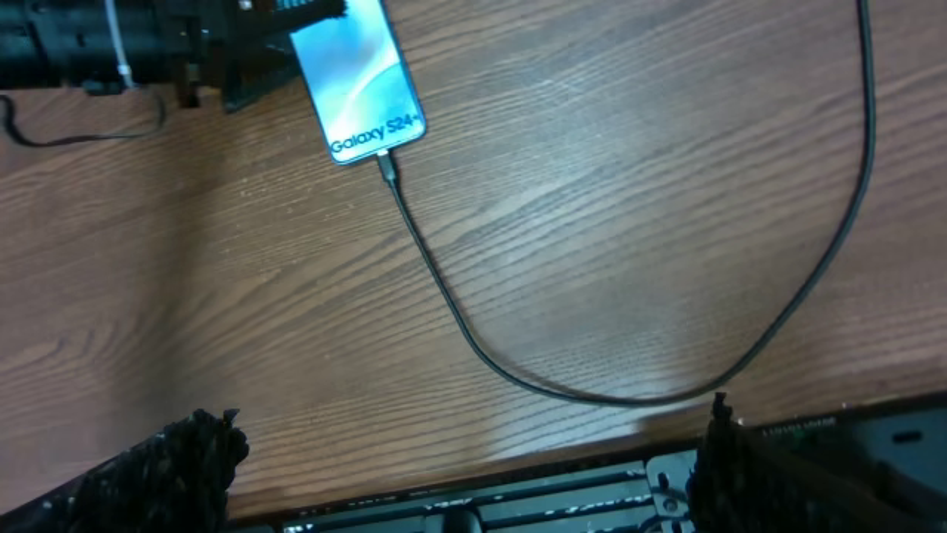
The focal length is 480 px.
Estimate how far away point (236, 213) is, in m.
0.41
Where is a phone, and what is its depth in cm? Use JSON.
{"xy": [363, 95], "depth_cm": 36.4}
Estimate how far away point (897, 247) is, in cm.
30.8
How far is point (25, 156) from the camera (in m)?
0.45
